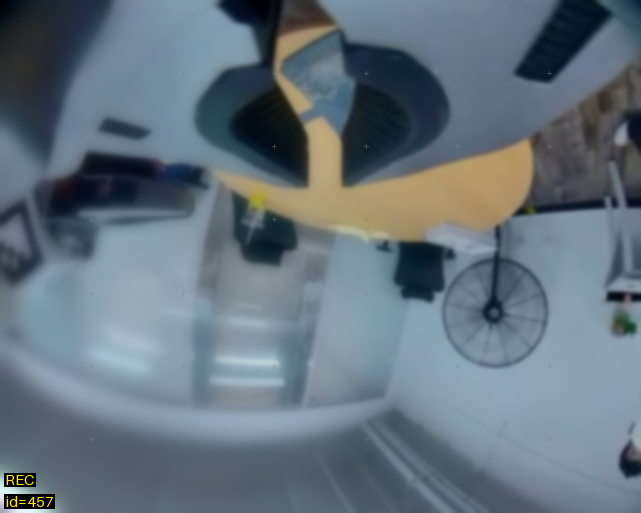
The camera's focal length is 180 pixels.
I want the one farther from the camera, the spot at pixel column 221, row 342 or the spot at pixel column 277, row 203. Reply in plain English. Measured from the camera, the farther of the spot at pixel column 221, row 342 and the spot at pixel column 277, row 203 is the spot at pixel column 221, row 342.
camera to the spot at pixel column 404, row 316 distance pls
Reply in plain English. Measured from the camera, the spot at pixel column 404, row 316 is 6.5 feet away.
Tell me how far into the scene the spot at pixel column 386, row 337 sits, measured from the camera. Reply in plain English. From where the picture was taken, the spot at pixel column 386, row 337 is about 6.2 feet away.
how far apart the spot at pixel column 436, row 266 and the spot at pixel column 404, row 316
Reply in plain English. The straight-line distance between the spot at pixel column 436, row 266 and the spot at pixel column 404, row 316 is 2.5 feet.
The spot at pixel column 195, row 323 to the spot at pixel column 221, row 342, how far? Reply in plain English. Measured point to point, the spot at pixel column 195, row 323 and the spot at pixel column 221, row 342 are 0.9 feet apart.
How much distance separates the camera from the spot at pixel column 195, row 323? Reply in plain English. The z-distance from the camera to the spot at pixel column 195, row 323 is 4.2 feet.
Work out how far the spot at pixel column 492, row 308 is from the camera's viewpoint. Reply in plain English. The camera is separated from the spot at pixel column 492, row 308 by 3.2 feet.
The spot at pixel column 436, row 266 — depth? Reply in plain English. The estimated depth of the spot at pixel column 436, row 266 from the camera is 5.1 feet.
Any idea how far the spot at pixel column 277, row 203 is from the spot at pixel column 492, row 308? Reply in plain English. Measured point to point, the spot at pixel column 277, row 203 and the spot at pixel column 492, row 308 are 5.1 feet apart.
